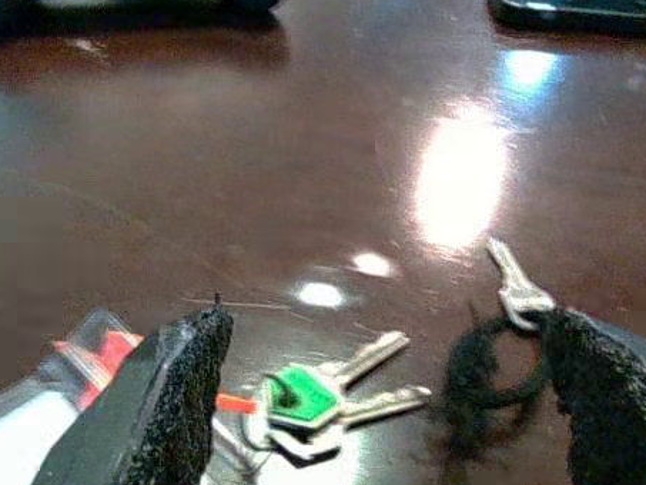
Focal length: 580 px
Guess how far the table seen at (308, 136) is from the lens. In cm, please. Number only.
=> 30.3
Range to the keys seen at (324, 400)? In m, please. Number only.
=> 0.159
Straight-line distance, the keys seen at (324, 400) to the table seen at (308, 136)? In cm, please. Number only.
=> 17.4
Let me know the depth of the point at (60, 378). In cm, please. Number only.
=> 16.3
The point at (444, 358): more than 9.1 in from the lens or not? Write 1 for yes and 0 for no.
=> 0
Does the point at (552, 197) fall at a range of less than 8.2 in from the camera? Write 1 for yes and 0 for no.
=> 0
